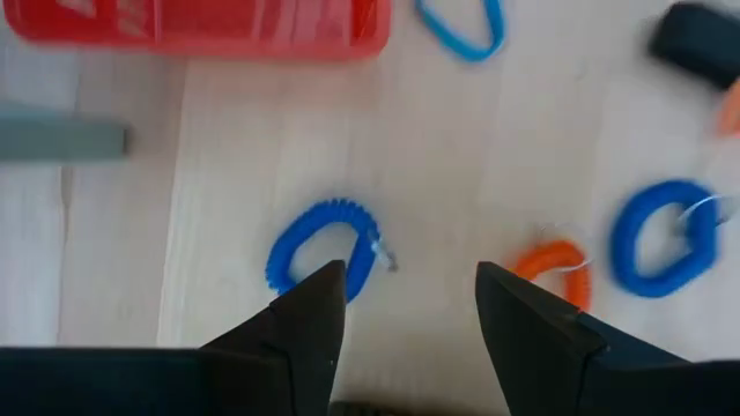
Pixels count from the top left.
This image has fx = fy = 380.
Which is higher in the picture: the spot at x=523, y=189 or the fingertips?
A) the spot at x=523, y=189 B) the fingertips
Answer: A)
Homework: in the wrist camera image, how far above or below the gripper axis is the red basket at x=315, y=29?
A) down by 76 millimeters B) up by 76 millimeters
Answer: B)
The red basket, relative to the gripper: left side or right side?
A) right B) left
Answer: B)
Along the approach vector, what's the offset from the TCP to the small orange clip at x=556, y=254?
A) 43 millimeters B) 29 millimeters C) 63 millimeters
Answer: C)
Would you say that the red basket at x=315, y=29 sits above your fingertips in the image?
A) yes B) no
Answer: A)
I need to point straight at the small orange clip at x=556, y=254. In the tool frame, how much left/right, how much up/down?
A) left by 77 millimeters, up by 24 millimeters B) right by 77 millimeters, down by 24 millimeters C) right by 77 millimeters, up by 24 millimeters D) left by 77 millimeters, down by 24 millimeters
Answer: B)
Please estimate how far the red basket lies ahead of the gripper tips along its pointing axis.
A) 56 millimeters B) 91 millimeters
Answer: B)
